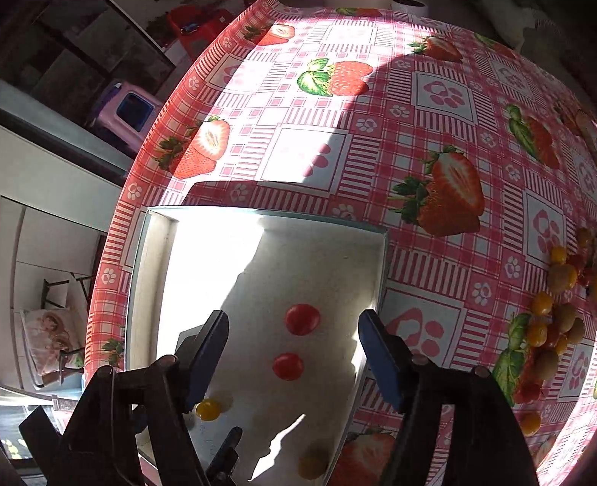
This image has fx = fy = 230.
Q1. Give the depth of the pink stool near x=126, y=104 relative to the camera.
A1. Looks like 85.9 cm.

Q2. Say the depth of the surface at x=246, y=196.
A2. I'd estimate 20.6 cm.

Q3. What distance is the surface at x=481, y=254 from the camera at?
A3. It's about 14.3 cm away.

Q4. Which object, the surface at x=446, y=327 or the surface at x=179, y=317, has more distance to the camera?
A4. The surface at x=179, y=317, I'd say.

